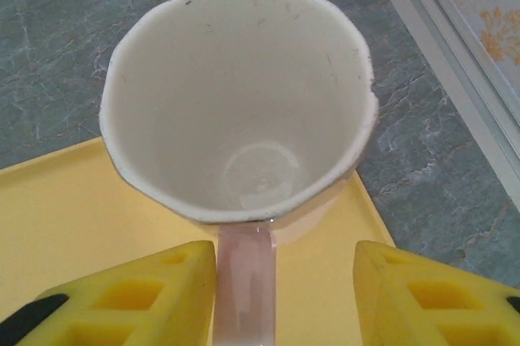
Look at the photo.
If a scanner moves across this frame left to right, which of the metal frame rail at column 464, row 81 or the pale pink mug at column 237, row 108 gets scanned earlier?

The pale pink mug.

Would 'it's to the right of the metal frame rail at column 464, row 81' be a correct hint for locating the pale pink mug at column 237, row 108 in this photo?

No.

For a person standing where the camera is and facing the same way, which hand, right or left, is farther from the yellow tray at column 45, row 208?

Right.

